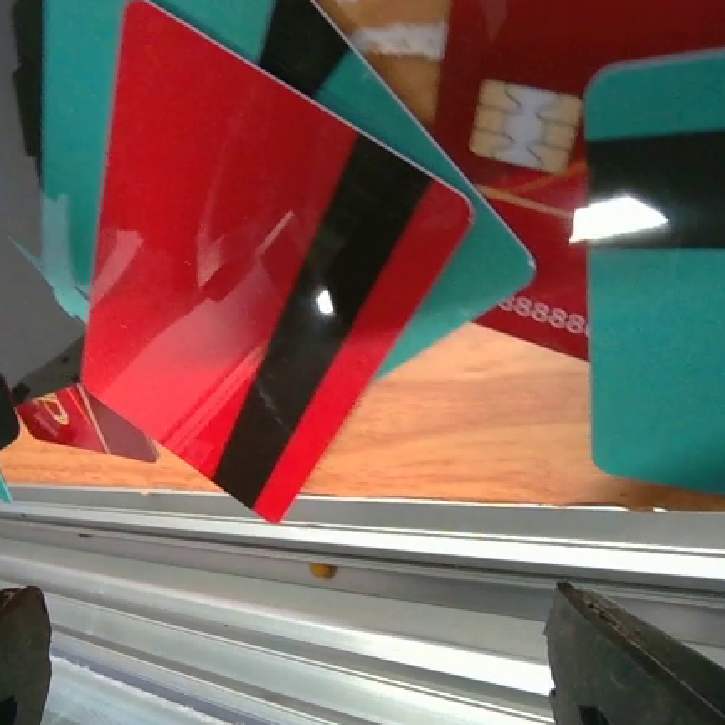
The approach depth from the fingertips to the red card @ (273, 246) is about 27 mm.
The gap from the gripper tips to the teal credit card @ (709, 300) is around 67 mm.
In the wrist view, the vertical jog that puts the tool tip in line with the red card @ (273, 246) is 48 mm up.
